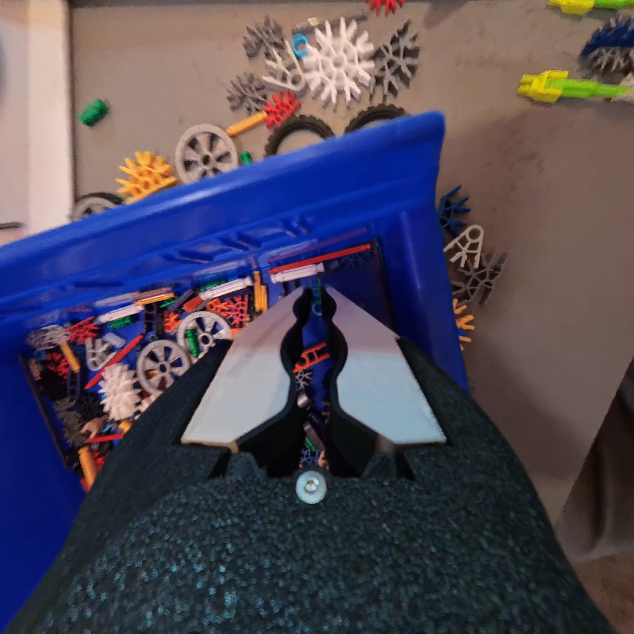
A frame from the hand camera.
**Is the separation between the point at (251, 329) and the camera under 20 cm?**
Yes.

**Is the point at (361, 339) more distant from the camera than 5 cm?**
Yes.

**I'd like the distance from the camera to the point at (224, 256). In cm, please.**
11.9 cm.

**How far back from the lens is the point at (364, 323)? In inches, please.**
4.1 in.

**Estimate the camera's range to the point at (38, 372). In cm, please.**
19.3 cm.

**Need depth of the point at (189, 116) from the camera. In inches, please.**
6.3 in.

